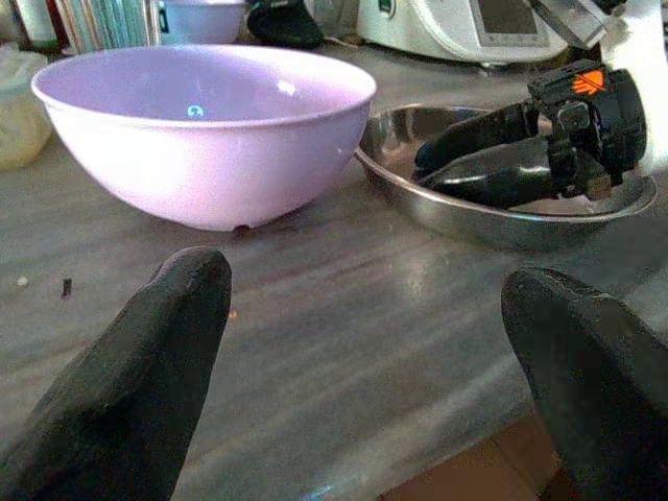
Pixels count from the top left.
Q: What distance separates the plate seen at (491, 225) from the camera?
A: about 191 millimeters
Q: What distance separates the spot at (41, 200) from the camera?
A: about 213 millimeters
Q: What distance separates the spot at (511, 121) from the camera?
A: about 229 millimeters
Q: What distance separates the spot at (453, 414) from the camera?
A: about 128 millimeters
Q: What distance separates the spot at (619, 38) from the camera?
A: about 195 millimeters
